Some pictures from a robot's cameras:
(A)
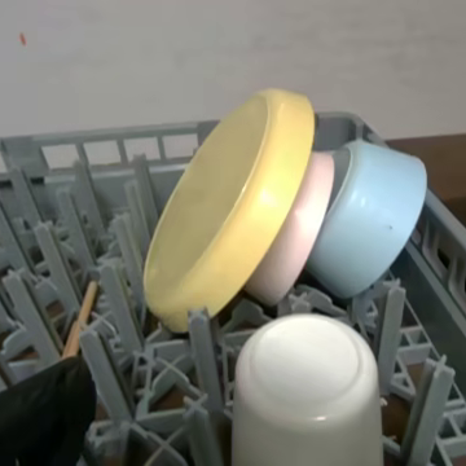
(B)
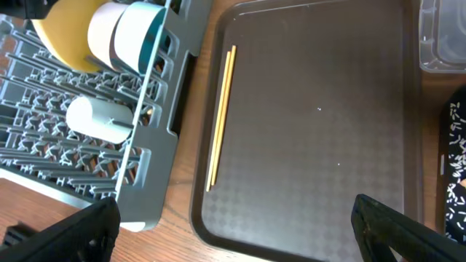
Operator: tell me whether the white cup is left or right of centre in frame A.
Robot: right
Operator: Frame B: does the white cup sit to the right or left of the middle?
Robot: left
